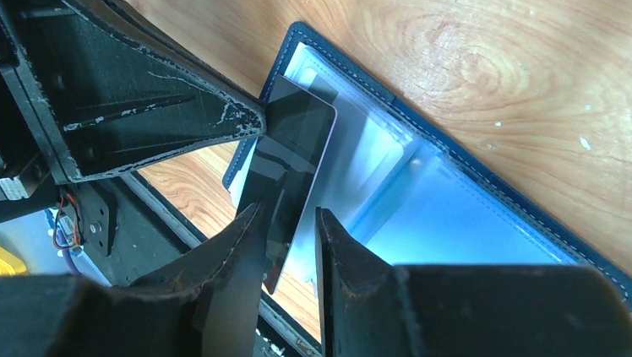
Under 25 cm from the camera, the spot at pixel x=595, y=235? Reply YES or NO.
YES.

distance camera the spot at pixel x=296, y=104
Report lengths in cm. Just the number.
15.6

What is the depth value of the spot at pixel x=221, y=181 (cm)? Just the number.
21.6

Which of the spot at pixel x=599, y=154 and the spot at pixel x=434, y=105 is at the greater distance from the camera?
spot at pixel x=434, y=105

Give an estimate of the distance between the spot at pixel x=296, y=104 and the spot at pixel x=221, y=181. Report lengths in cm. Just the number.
8.4

